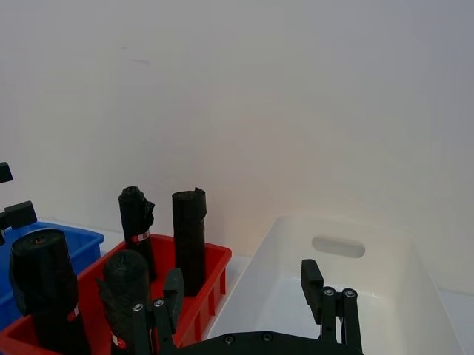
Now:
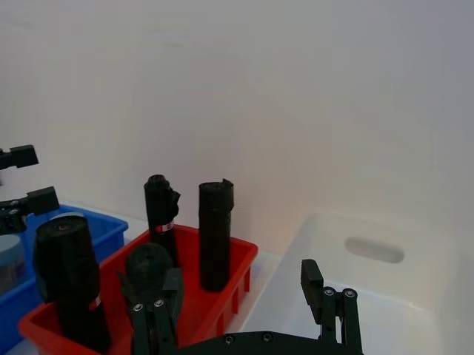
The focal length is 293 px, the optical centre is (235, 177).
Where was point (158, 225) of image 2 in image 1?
[134, 235]
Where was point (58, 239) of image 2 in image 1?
[36, 253]
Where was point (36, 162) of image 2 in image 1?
[11, 178]
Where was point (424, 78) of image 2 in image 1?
[371, 90]
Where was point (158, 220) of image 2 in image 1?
[133, 230]
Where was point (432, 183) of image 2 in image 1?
[385, 183]
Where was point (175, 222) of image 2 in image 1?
[150, 231]
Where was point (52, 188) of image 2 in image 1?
[29, 202]
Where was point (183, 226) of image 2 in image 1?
[158, 235]
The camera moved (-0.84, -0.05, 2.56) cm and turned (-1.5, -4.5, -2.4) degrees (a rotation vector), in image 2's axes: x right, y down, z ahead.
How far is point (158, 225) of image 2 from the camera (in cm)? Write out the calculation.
Same point in image 1: (134, 235)
Lens distortion: small
Without the rotation = (134, 235) rotated by (1.5, 4.5, 2.4) degrees = (157, 222)
Shift in y = 222 - 225 = -3 px, too small to triangulate
Depth ≈ 42.1 cm
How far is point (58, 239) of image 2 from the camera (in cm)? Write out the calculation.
Same point in image 1: (36, 253)
Lens distortion: small
Without the rotation = (36, 253) rotated by (1.5, 4.5, 2.4) degrees = (66, 234)
Shift in x = 66 - 58 = 8 px, too small to triangulate
Depth ≈ 26.4 cm
